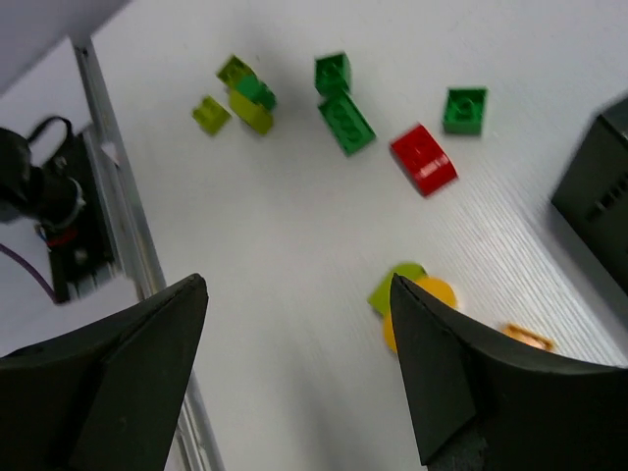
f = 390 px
fingertip approach offset of the dark green brick seen at column 463, row 118 ... 19.9cm
the black box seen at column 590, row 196 side-to-side offset from the jaws ... right: 17.3cm
the dark green brick seen at column 463, row 118 left-right relation to gripper ... right
fingertip plane to the black box ... 8.6cm
